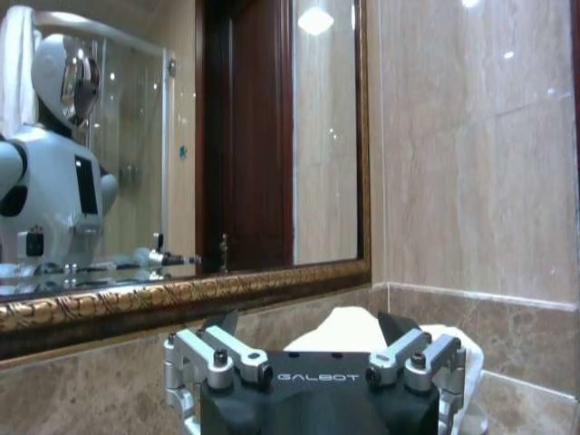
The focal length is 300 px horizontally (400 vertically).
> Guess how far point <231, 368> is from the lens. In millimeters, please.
123
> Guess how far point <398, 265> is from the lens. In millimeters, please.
785
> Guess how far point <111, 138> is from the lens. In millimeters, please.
2104
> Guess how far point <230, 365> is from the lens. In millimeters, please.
124
